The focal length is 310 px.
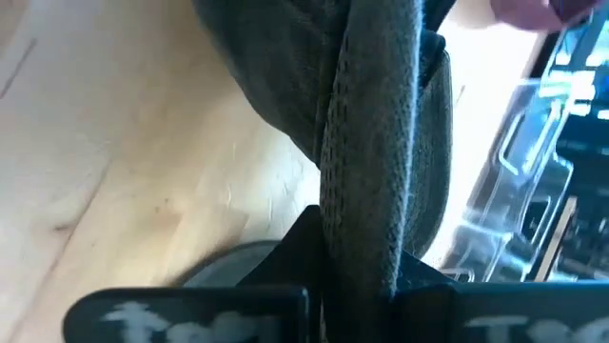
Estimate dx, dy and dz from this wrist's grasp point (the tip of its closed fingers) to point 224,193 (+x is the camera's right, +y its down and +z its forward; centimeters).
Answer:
(-5.7, -0.6, 7.2)

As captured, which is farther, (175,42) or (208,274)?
(208,274)

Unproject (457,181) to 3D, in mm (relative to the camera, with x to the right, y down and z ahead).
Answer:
(221, 13, 444)

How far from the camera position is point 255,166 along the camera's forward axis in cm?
19.1

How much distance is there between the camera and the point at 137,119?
0.455 ft

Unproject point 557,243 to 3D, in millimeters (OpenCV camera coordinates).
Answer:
(1945, 544, 2345)

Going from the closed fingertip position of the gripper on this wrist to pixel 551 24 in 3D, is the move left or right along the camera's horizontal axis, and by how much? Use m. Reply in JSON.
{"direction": "right", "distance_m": 0.258}

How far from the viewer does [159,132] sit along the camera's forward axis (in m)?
0.15

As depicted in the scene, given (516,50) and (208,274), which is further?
(516,50)

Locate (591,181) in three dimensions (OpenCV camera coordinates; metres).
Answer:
(2.210, 0.070, 2.349)

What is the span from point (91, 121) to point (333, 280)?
11.9 cm

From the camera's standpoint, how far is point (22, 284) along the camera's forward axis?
12.7 cm

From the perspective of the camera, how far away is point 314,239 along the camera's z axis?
78 millimetres

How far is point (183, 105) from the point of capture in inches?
5.93

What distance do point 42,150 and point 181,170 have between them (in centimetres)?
5.6

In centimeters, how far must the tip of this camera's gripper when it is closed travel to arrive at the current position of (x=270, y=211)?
10.7

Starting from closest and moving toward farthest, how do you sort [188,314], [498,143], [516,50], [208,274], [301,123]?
[188,314] < [301,123] < [208,274] < [516,50] < [498,143]

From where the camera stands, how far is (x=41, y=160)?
120 millimetres

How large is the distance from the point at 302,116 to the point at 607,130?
10.900 ft

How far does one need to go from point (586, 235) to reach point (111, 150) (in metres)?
3.08

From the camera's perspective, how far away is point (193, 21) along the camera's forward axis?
0.468 feet

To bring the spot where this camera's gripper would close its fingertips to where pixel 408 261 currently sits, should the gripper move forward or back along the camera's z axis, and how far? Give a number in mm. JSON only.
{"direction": "back", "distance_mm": 42}

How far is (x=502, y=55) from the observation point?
1.390 feet

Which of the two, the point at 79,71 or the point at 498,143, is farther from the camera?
the point at 498,143

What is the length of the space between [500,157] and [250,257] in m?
0.52

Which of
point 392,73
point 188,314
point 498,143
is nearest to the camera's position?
point 188,314
